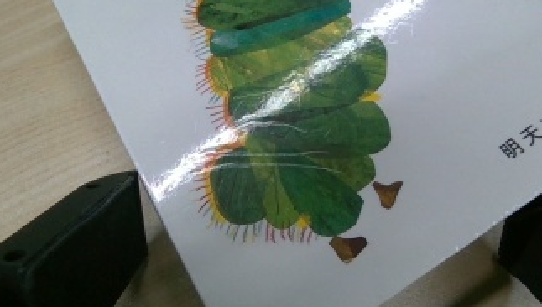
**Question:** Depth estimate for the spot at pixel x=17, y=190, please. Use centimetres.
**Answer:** 10.7 centimetres or so.

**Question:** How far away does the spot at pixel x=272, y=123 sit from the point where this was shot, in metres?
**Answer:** The camera is 0.090 metres from the spot at pixel x=272, y=123.

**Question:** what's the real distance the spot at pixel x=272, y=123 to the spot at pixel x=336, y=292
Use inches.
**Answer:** 1.6 inches or so.

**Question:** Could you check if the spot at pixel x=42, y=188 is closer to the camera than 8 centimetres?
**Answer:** No

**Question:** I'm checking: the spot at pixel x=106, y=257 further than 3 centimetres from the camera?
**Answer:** Yes

